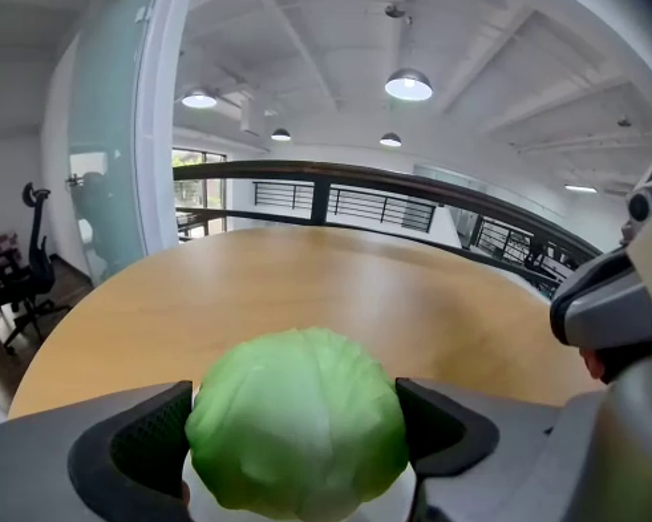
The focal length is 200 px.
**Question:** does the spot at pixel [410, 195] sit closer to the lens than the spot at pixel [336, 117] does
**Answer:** Yes.

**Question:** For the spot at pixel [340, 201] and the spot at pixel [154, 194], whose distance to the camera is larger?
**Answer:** The spot at pixel [340, 201].

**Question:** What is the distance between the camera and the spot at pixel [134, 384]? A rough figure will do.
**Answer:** 0.1 m.

